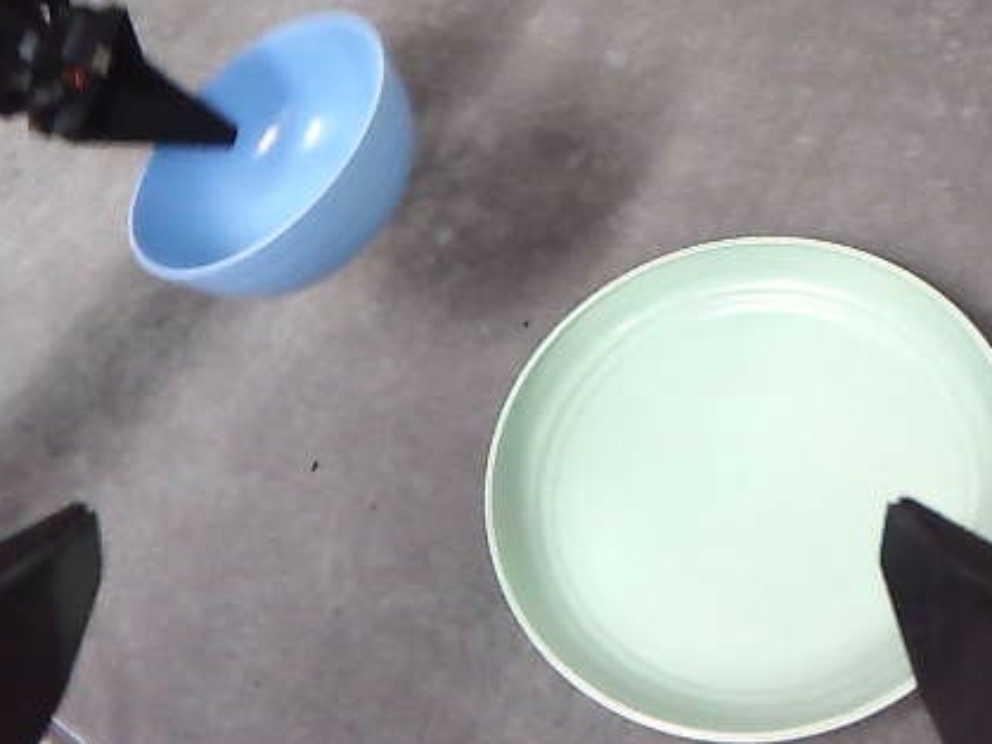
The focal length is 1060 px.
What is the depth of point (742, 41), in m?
0.54
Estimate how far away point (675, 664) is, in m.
0.38
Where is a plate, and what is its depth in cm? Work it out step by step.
Position in the image: (758, 484)
Edge pixels: (590, 698), (908, 273)
Size in the image = √((908 - 590)² + (698 - 273)²) = 531 px
True size ≈ 19.6 cm
Distance from the camera = focal length · true size / size in the image = 1060 · 19.6 / 531 = 39.1 cm
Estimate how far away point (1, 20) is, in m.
0.41
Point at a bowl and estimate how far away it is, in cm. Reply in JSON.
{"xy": [282, 164], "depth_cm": 51.0}
